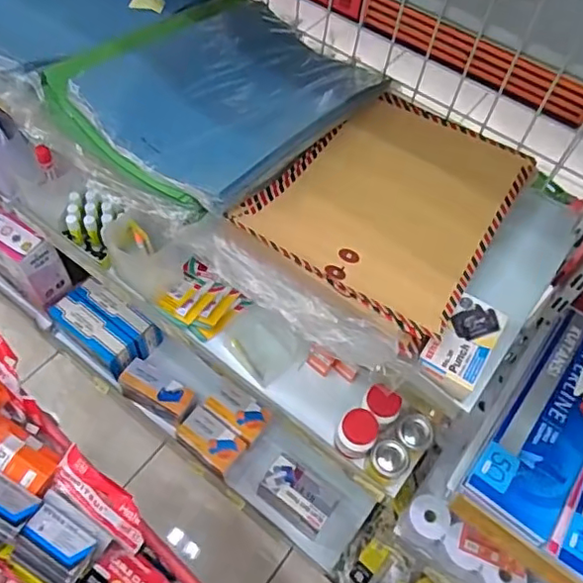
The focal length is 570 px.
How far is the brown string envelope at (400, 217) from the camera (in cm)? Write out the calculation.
Edge pixels: (238, 203), (442, 332)
Actual size ≈ 29.6 cm
Size in the image = √((442 − 238)² + (332 − 203)²) = 241 px
Depth = focal length × actual size / size in the image = 570 × 29.6 / 241 = 70.0 cm
